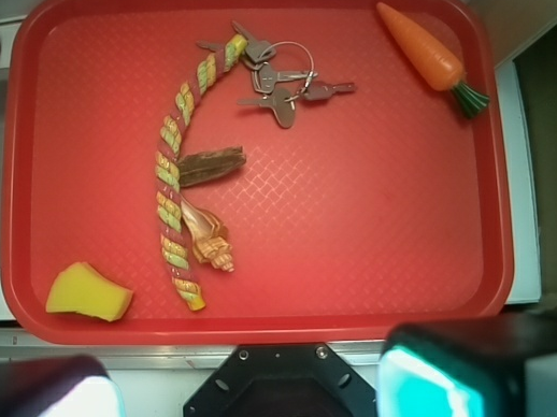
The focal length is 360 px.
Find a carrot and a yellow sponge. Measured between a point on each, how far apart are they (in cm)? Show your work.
Carrot: at (424, 48), depth ≈ 28.0 cm
Yellow sponge: at (87, 292), depth ≈ 26.1 cm
Gap in the image plane ≈ 33.0 cm
Depth gap = 28.0 - 26.1 = 1.9 cm
Distance = √(gap in the image plane² + depth gap²) = √(33.0² + 1.9²) = 33.1 cm
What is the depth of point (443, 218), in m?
0.291
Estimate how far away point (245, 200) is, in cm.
28.6
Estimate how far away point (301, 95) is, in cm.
28.9
